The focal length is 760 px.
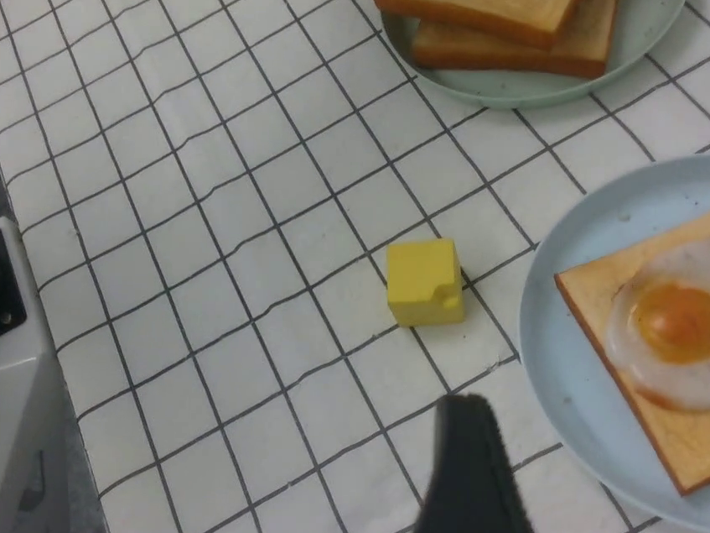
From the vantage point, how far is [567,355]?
391mm

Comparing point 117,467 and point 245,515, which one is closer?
point 245,515

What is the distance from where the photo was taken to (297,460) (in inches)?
15.79

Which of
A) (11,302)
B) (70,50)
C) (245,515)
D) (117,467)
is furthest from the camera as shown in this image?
(70,50)

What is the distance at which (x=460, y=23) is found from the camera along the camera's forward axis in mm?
452

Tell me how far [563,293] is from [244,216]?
0.201m

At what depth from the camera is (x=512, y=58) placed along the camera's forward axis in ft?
1.515

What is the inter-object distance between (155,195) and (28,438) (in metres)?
0.175

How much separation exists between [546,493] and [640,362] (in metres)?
0.076

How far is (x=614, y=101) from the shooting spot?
449mm

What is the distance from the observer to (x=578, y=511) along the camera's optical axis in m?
0.359

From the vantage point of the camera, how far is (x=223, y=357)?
0.438 metres

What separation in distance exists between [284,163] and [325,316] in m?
0.113

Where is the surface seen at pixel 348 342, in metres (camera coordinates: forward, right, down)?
(0.424, -0.004, 0.042)

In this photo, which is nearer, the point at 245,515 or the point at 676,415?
the point at 676,415

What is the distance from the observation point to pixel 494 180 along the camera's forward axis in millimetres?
447

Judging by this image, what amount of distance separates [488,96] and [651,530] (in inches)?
9.64

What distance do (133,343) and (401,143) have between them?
8.08 inches

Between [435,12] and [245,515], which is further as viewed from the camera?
[435,12]

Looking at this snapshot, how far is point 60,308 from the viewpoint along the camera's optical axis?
1.578 feet

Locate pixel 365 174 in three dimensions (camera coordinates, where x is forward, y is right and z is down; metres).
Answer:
(0.470, 0.006, -0.057)

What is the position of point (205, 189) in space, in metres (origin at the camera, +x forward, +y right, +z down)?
(0.495, -0.098, -0.051)

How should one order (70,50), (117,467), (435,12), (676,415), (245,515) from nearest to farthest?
(676,415), (245,515), (117,467), (435,12), (70,50)
